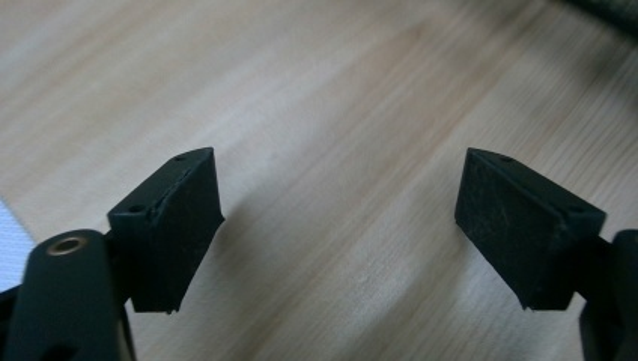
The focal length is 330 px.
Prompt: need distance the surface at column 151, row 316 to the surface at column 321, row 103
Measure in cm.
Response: 9.0 cm

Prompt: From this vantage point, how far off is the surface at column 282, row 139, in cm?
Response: 11.7 cm

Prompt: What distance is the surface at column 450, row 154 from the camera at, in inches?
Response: 4.6 in

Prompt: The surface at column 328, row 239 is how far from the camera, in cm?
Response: 10.3 cm

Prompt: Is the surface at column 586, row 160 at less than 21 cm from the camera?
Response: yes

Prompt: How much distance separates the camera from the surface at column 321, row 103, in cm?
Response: 12.3 cm

